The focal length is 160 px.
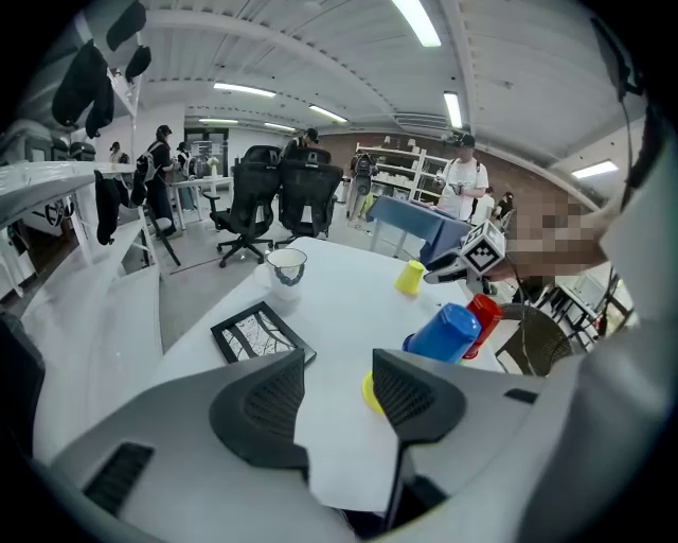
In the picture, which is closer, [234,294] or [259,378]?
[259,378]

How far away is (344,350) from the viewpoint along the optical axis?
0.26m

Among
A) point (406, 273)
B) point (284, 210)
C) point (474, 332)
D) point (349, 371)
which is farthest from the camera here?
point (284, 210)

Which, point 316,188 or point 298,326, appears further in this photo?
point 316,188

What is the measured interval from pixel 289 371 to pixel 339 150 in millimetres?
6353

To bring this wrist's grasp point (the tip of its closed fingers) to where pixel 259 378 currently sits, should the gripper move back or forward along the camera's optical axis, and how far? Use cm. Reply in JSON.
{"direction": "back", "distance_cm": 5.0}

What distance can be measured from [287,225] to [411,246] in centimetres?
218.7

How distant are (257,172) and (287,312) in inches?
46.85

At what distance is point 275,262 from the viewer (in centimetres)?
30.5

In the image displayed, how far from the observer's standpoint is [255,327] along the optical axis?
0.25 metres

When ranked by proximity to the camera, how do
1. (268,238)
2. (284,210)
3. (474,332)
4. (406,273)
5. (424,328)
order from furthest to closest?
1. (268,238)
2. (284,210)
3. (406,273)
4. (424,328)
5. (474,332)

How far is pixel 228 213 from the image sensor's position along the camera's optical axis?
4.620 ft

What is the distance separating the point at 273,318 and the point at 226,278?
1377 mm

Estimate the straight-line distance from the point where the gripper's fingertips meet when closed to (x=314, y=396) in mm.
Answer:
148

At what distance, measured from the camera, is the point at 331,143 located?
490.1 centimetres

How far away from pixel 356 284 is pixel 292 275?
0.617 feet

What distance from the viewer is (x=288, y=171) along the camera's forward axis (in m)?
1.12

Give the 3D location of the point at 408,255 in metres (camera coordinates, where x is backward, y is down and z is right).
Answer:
(-2.352, -0.249, 1.105)

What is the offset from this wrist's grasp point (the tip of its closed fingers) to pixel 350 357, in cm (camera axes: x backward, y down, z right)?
(-13.7, 9.1, 1.4)

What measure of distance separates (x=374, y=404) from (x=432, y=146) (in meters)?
5.08

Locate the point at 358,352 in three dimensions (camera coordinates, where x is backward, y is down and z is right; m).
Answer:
(-0.257, 0.141, 0.037)

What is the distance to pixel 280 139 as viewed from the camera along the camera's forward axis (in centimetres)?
506.8

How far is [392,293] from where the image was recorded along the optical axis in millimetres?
411

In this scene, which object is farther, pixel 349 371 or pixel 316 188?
pixel 316 188

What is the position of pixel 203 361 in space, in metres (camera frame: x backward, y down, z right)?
(-0.184, 0.139, -0.205)

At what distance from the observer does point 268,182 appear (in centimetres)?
116.5

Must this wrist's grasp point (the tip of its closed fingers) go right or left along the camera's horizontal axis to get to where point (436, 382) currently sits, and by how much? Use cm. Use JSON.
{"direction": "right", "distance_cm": 3.3}
